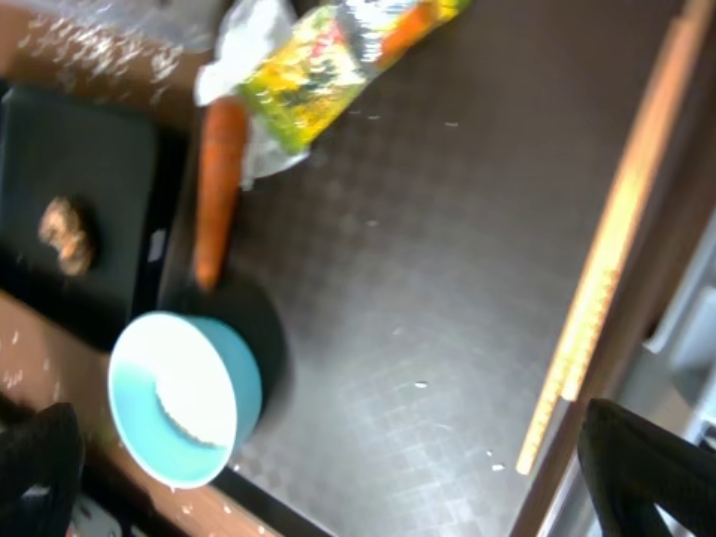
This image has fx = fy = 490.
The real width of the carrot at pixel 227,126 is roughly 2.5 centimeters.
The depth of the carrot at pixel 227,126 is 31.7 centimeters.
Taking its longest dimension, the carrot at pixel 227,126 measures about 13.4 centimeters.
